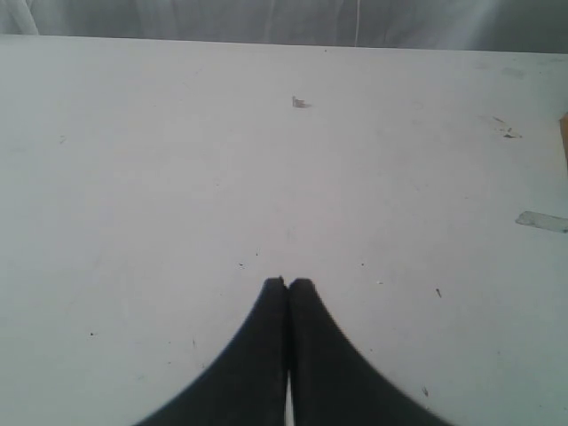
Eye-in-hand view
<question>Judging from the image, how far is the point at (x=194, y=372) from the point at (x=296, y=28), in mm? Number only.</question>
<answer>589</answer>
<question>Estimate the real-world distance between the point at (x=338, y=399) and the point at (x=372, y=216). Answer in mm. Number only.</question>
<answer>312</answer>
<question>Which is closer to where the photo was taken from, the point at (x=372, y=216) or the point at (x=194, y=372)?</question>
<answer>point at (x=194, y=372)</answer>
<question>What's the distance to the point at (x=338, y=399) from the camera position, in mm? Number only.</question>
<answer>65</answer>
